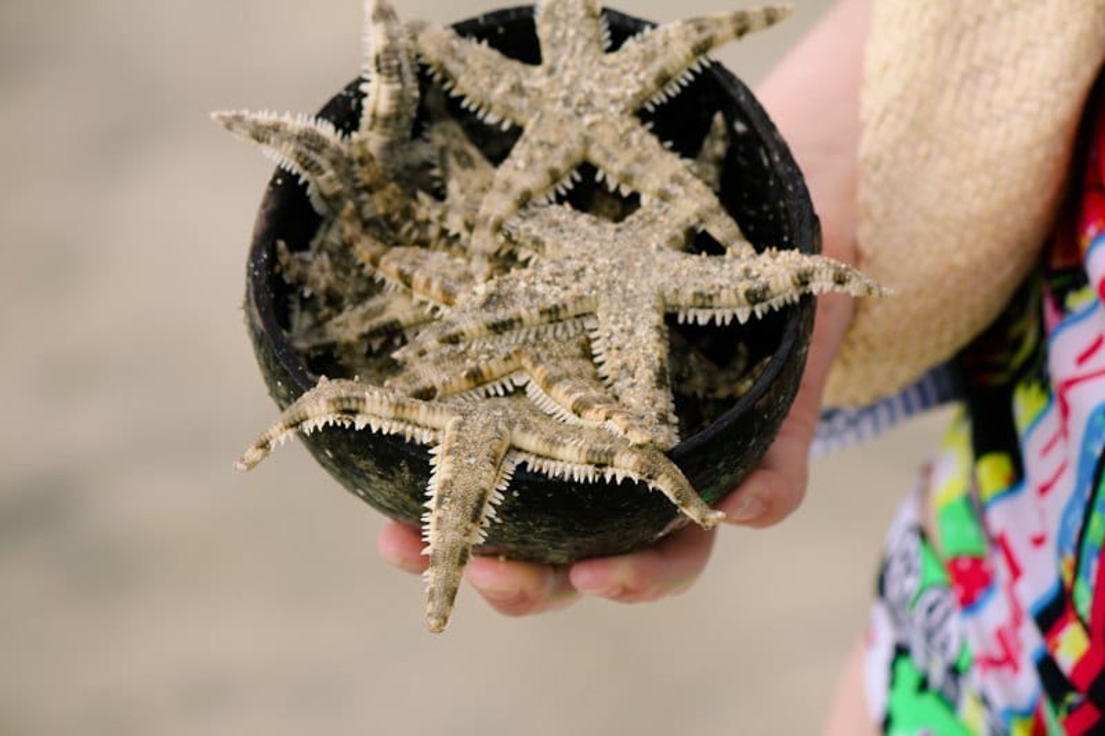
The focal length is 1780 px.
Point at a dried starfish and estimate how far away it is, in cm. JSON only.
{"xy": [478, 461], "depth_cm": 36.8}
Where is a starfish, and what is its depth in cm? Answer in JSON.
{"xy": [627, 296], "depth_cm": 39.7}
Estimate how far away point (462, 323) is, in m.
0.387
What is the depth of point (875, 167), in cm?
48.9
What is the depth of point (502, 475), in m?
0.374
